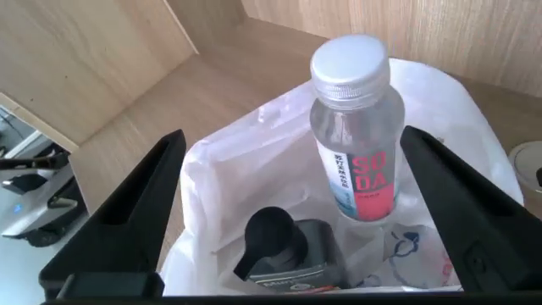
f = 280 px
1. Which is nearer to the camera, would you say: the bag seen at <229, 186> or the dark bottle seen at <284, 250>?
(1) the dark bottle
(2) the bag
(1) the dark bottle
2. Estimate the distance that separates the bag seen at <229, 186> and the dark bottle seen at <284, 250>.
(1) 8.5 cm
(2) 15.8 cm
(3) 4.6 cm
(4) 29.1 cm
(2) 15.8 cm
3. Which sits closer to the camera, the point at <496, 82> or the point at <329, 281>, in this frame?
(1) the point at <329, 281>
(2) the point at <496, 82>
(1) the point at <329, 281>
4. Give me the depth of the point at <471, 263>.
(1) 11.7 cm
(2) 5.2 cm
(3) 7.8 cm
(4) 3.5 cm
(3) 7.8 cm
5. What's the distance to the point at <121, 36> from the camera position?
(1) 75.6 cm
(2) 49.3 cm
(2) 49.3 cm
6. What's the camera depth reading for the point at <187, 67>?
(1) 58.8 cm
(2) 101.9 cm
(1) 58.8 cm
7. What is the depth value of the point at <257, 82>?
(1) 71.6 cm
(2) 48.2 cm
(2) 48.2 cm
